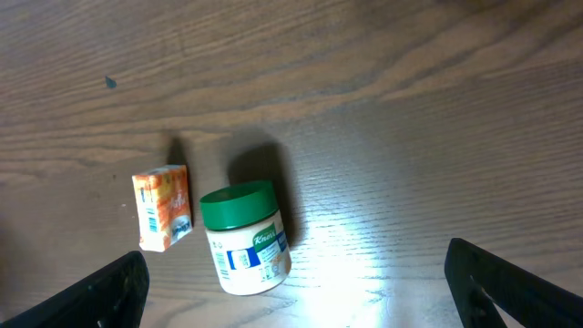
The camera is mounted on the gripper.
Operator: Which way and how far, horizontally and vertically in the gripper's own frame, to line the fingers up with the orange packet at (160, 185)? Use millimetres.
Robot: 120 left; 62 down
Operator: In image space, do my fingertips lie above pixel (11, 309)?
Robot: yes
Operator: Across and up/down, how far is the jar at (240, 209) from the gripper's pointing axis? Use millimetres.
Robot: 39 left; 58 down
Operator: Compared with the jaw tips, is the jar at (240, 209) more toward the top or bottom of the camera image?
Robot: top
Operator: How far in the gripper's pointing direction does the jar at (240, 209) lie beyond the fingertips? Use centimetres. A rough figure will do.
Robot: 12
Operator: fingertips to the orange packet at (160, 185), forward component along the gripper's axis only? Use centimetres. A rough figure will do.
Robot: 17
